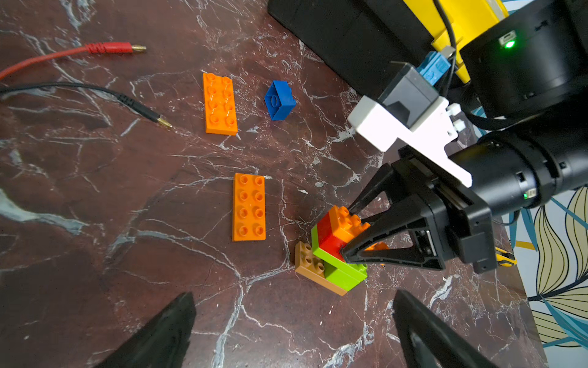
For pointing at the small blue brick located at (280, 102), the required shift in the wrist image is up.
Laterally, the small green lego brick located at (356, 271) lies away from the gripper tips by six centimetres right.
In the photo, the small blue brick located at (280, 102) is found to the left of the gripper.
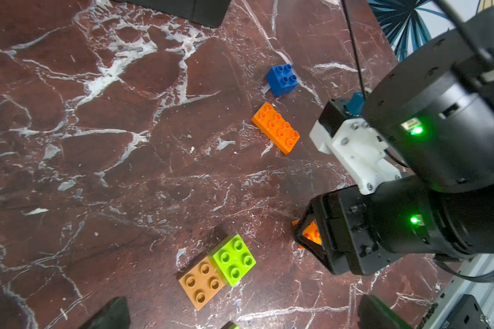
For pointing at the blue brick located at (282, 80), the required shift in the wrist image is up.
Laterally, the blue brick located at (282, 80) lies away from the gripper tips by five centimetres right.
